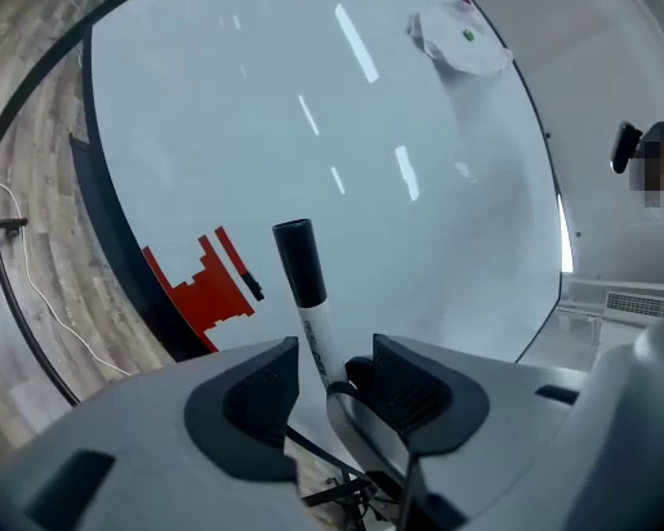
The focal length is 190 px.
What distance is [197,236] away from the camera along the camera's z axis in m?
0.19

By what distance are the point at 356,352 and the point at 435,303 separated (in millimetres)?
142

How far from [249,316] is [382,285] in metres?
0.17

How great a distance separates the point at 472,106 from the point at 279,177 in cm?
35.8

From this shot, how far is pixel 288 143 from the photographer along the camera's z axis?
0.612 feet

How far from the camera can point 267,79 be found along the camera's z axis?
16.0 cm

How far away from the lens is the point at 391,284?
0.847 feet

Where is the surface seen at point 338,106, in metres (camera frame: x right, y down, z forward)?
(0.008, -0.189, 0.187)

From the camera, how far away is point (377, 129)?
205mm

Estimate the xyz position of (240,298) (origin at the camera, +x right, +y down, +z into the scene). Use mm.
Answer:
(-105, 40, 214)

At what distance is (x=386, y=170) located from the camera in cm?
22.1

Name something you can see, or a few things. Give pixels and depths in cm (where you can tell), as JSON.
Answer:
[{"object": "big glossy white whiteboard", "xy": [338, 144], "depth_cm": 20.0}, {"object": "whiteboard marker", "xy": [308, 304]}]

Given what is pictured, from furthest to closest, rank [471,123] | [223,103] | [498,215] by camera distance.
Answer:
[498,215] → [471,123] → [223,103]

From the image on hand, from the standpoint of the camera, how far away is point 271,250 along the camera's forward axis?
0.21m

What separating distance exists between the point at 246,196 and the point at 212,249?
0.230 feet

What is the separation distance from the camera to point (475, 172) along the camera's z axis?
10.11 inches

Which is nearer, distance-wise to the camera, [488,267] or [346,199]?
[346,199]
